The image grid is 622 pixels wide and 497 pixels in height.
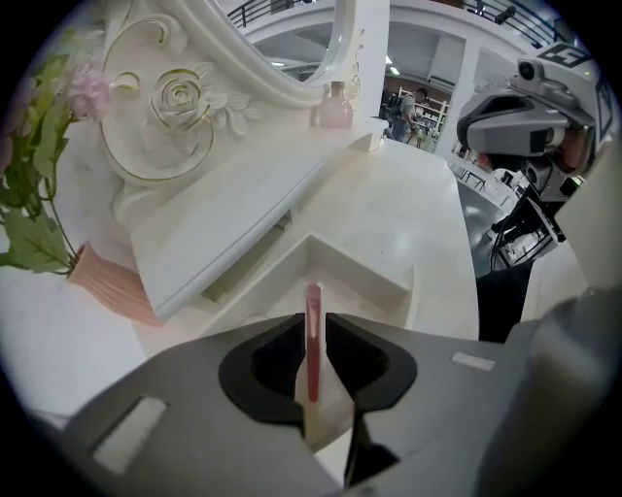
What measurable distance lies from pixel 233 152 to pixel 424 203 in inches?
15.01

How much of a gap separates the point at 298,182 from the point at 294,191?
15 mm

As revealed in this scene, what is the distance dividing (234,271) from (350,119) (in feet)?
1.282

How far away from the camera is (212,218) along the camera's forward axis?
11.6cm

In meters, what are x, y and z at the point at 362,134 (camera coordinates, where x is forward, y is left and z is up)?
(0.269, -0.108, 0.248)

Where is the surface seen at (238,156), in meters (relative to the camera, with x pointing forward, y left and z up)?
(0.184, 0.110, 0.133)

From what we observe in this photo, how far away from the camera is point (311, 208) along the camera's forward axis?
0.839 feet

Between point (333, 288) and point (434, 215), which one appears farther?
point (434, 215)

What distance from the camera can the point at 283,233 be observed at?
219mm

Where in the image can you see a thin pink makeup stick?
(314, 297)

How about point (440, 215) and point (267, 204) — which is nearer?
point (267, 204)

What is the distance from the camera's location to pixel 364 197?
278 mm

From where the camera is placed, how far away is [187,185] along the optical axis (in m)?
0.141

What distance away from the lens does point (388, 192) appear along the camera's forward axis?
0.291 meters

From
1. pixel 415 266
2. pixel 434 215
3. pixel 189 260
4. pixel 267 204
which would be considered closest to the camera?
pixel 189 260

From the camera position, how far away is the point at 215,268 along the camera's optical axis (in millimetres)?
93

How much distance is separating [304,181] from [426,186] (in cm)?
36.0

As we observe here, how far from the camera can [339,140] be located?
0.224m
